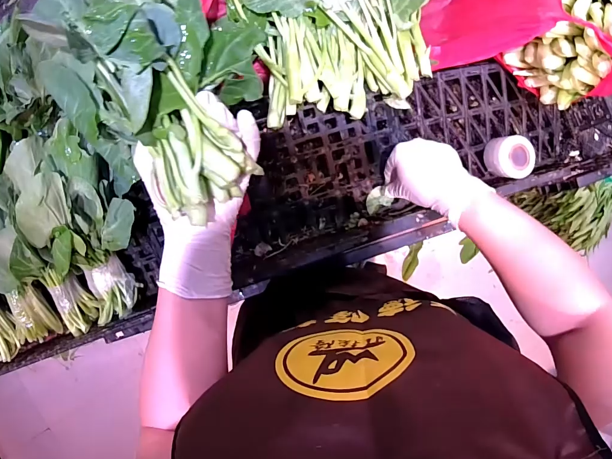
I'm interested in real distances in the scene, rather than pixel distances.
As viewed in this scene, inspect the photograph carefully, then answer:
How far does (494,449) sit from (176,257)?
268 millimetres

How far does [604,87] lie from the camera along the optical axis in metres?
0.355

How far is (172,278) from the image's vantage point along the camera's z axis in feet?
0.977

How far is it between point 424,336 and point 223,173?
175 millimetres

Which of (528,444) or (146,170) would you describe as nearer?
(528,444)

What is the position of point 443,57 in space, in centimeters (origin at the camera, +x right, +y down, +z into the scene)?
(16.6, -22.5, 41.6)

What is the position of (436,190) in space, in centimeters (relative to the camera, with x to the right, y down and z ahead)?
(13.2, -4.1, 36.0)

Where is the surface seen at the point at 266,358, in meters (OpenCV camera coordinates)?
(-0.029, 0.087, 0.242)

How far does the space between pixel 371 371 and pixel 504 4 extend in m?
0.434

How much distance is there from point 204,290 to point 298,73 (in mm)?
250

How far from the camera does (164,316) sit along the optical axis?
0.984 feet

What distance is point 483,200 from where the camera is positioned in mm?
325

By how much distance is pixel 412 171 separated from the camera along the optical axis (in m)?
0.378

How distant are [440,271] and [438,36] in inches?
38.21

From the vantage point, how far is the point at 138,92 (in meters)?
0.208

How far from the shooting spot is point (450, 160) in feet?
1.239

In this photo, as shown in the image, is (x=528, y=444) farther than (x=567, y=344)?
No

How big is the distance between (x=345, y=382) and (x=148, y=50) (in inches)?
9.30

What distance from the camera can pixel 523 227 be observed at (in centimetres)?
28.4

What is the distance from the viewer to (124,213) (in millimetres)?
401
